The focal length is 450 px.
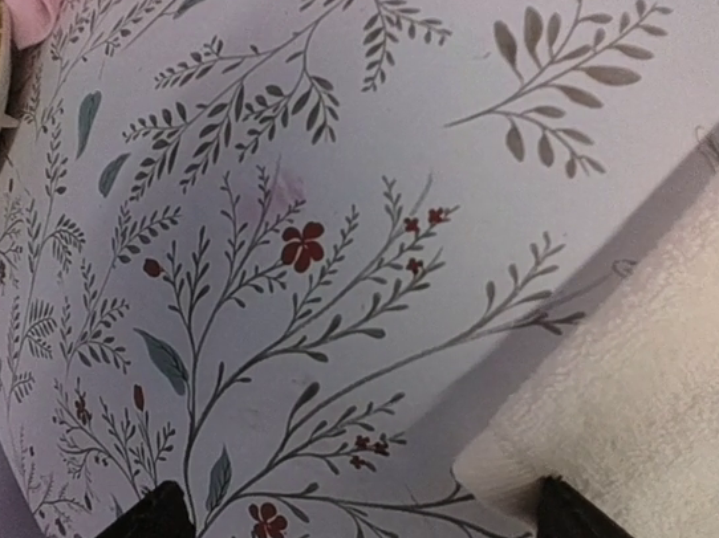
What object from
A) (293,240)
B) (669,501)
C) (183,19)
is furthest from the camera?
(183,19)

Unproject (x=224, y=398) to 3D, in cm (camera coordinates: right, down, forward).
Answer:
(-4.3, 4.1, 13.7)

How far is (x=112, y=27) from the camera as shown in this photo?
0.564 feet

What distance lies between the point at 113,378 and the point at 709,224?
0.667ft

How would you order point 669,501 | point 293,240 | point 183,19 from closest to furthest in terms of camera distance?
point 669,501
point 293,240
point 183,19

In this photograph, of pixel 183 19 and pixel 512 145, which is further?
pixel 183 19

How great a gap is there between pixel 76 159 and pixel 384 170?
152 millimetres

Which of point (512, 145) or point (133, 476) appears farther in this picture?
point (133, 476)

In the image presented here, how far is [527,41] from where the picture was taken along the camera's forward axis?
0.330 ft

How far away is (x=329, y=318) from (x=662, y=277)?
0.277ft

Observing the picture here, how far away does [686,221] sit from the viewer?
8.4 centimetres

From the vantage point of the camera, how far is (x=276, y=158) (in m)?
0.130

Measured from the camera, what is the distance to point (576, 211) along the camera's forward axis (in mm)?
96

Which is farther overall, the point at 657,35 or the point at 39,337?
the point at 39,337

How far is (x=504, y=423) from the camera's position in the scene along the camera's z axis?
0.319 ft

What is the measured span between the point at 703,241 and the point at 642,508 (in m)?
0.064

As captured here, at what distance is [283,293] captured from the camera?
0.420 feet

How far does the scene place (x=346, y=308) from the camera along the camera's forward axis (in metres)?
0.120

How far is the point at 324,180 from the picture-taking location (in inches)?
4.85

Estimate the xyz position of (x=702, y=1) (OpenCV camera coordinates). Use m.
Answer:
(0.089, -0.071, 0.080)

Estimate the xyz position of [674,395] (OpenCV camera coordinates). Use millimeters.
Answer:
(71, 28, 82)

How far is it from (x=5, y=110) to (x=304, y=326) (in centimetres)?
26.4

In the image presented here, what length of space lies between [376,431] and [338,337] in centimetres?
2.7
